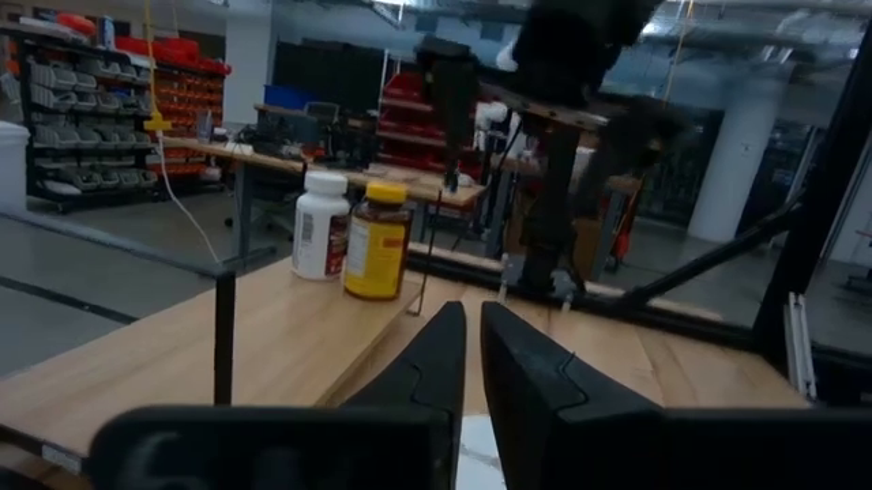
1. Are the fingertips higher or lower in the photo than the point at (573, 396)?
higher
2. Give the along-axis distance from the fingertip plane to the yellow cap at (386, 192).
39.9cm
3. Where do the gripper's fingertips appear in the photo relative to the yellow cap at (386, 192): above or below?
below
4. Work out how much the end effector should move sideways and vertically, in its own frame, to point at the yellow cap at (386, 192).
7.2cm left, 5.5cm down
